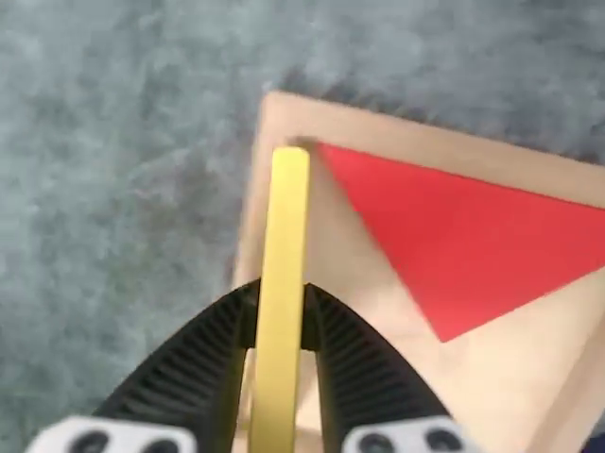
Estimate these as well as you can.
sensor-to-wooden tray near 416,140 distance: 0.108 meters
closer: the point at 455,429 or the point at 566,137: the point at 455,429
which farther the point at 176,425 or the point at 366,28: the point at 366,28
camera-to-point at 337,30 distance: 0.109 meters
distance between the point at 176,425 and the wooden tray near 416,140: 0.082 meters
